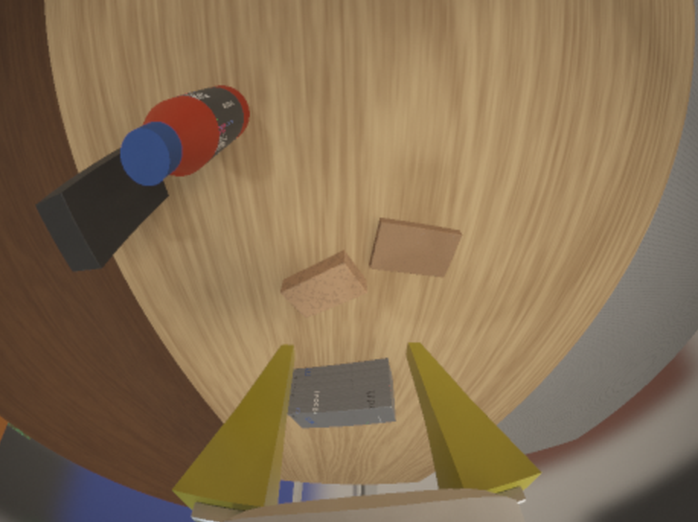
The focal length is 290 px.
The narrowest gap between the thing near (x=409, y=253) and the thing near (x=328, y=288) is 12 millimetres.
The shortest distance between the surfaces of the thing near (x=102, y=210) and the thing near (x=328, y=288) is 141 millimetres.
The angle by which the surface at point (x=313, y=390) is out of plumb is 0 degrees.
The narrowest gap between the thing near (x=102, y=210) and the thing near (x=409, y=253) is 192 millimetres.
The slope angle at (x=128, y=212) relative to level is 90 degrees.
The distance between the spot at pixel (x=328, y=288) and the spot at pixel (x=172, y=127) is 195 millimetres.
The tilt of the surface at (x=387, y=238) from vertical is 89 degrees.
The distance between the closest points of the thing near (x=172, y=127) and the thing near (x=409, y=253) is 132 millimetres.
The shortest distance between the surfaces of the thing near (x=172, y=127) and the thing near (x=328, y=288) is 135 millimetres.
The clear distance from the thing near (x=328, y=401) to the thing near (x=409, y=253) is 155 millimetres.
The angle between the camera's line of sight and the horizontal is 52 degrees.
